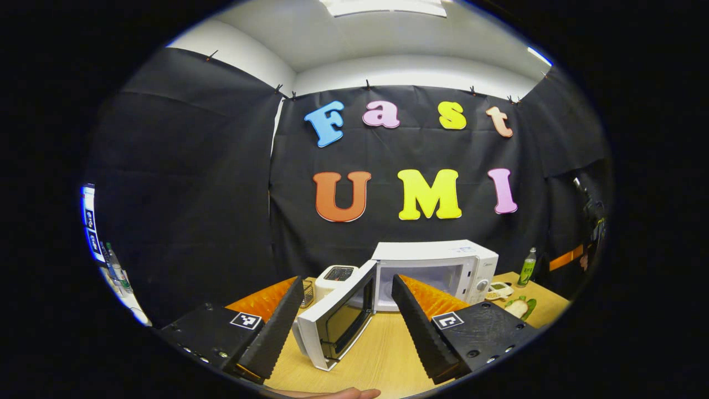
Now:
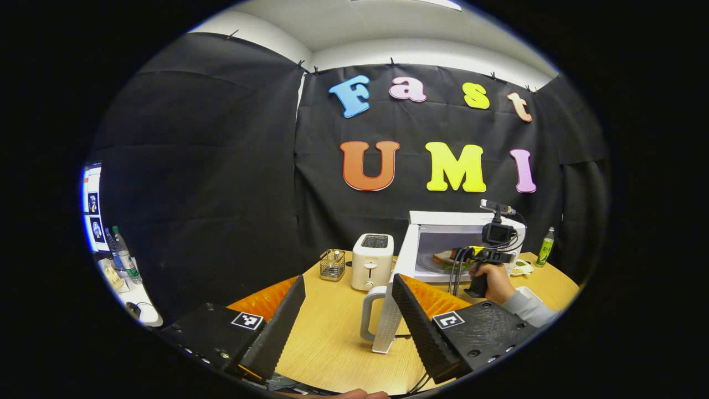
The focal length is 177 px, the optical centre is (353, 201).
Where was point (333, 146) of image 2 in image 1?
[306, 176]
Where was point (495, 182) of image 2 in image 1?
[471, 205]
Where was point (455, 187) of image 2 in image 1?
[428, 215]
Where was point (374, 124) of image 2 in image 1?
[347, 154]
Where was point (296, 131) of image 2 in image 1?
[272, 160]
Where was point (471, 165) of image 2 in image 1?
[445, 191]
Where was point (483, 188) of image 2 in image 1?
[458, 214]
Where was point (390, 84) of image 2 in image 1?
[364, 110]
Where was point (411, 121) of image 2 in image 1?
[384, 149]
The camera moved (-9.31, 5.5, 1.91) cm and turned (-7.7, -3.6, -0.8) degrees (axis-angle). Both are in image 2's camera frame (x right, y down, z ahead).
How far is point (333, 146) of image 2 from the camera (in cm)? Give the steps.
Match in image 1: (306, 176)
Lens distortion: too large to triangulate
Estimated depth ≈ 97.2 cm
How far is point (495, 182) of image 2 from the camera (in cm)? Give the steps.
Match in image 1: (471, 205)
Lens distortion: too large to triangulate
Estimated depth ≈ 75.2 cm
